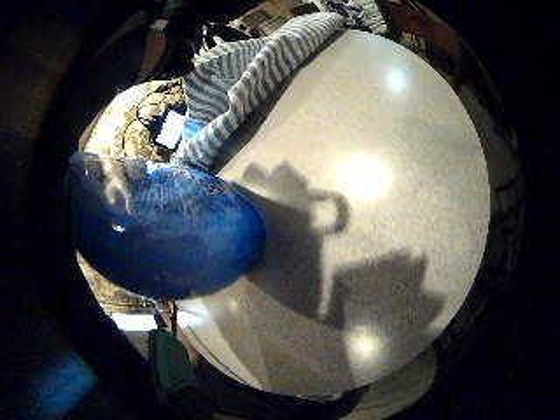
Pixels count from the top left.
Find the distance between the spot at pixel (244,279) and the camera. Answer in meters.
Roughly 0.085 meters
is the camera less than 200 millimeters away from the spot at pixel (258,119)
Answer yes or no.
Yes
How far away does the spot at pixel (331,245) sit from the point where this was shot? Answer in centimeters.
Roughly 5.8 centimeters
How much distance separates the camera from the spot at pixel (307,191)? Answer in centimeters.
Roughly 7.1 centimeters
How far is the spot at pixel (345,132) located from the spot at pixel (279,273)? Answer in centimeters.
Roughly 8.9 centimeters
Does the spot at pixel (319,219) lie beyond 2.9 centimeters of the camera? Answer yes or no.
Yes
